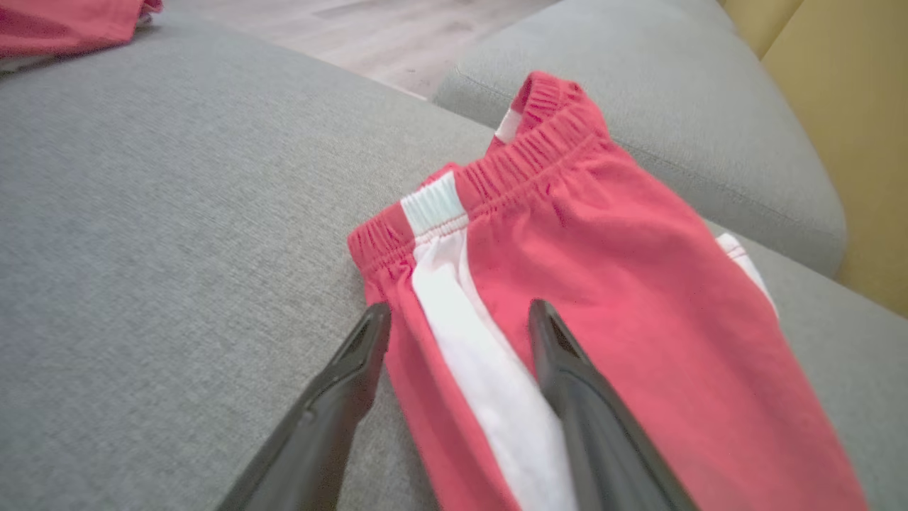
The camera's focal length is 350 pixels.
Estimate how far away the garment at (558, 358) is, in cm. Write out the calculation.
Actual span ≈ 10.9 cm
Edge pixels: (411, 431), (741, 269)
Span in the image = √((741 − 411)² + (431 − 269)²) = 368 px
Distance = focal length × actual span / span in the image = 350 × 10.9 / 368 = 10.4 cm
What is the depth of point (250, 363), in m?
0.11
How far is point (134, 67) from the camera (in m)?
0.22
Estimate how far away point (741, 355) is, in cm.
9.9
